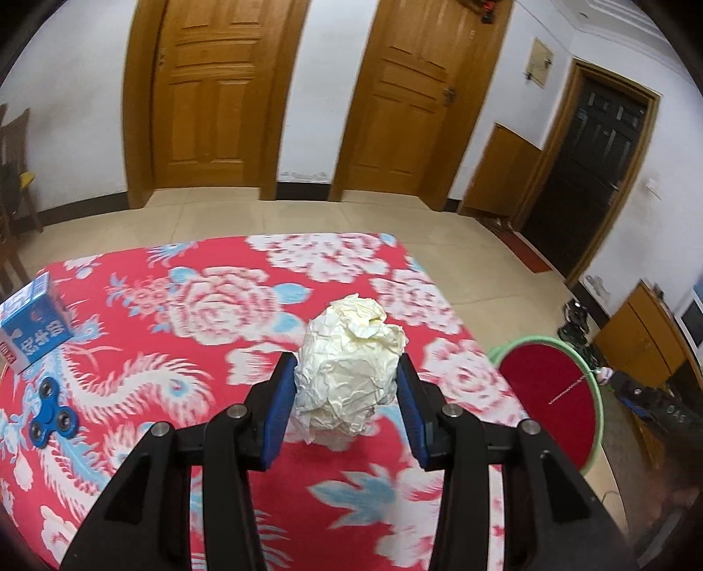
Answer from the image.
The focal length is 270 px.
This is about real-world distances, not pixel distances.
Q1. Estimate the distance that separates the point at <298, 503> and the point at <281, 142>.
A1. 161.7 centimeters

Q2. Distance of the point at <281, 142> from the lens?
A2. 136.1 centimeters

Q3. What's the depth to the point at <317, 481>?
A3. 15.4 centimeters

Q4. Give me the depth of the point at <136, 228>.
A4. 114.0 centimeters

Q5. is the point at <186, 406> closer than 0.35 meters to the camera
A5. Yes

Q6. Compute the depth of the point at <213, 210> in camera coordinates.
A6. 138.3 centimeters

